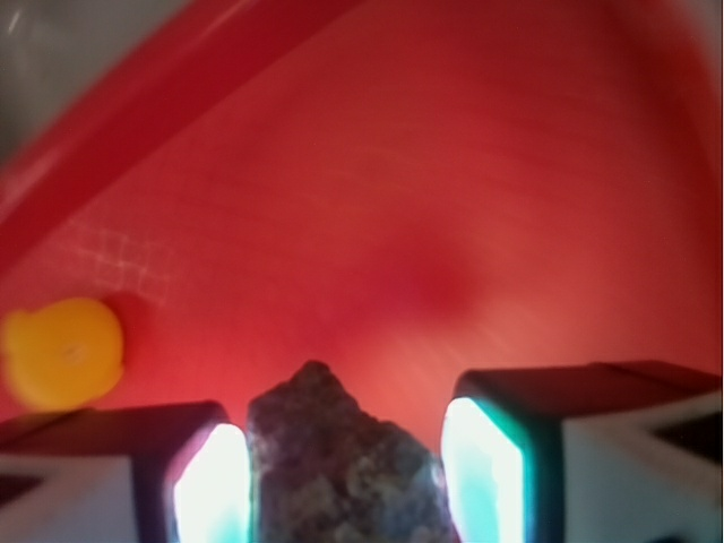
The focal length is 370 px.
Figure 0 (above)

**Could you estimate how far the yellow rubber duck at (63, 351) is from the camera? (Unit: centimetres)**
Estimated at 9.6 centimetres.

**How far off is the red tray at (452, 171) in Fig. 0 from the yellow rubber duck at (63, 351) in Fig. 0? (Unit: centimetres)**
Estimated: 11.3 centimetres.

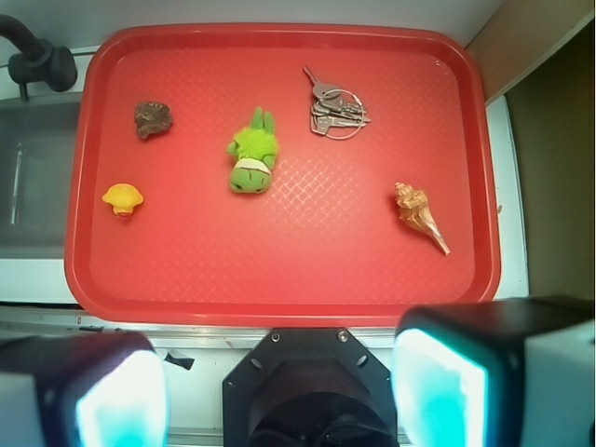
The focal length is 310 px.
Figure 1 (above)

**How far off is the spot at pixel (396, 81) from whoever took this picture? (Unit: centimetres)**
It's roughly 30.9 centimetres from the lens.

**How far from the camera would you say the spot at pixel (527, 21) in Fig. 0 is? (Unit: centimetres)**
About 8.5 centimetres from the camera.

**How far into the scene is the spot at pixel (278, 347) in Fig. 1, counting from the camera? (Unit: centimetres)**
Depth: 26.4 centimetres.

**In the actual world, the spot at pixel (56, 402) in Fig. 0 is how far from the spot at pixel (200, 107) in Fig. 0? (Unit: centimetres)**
Around 9.0 centimetres, point to point.

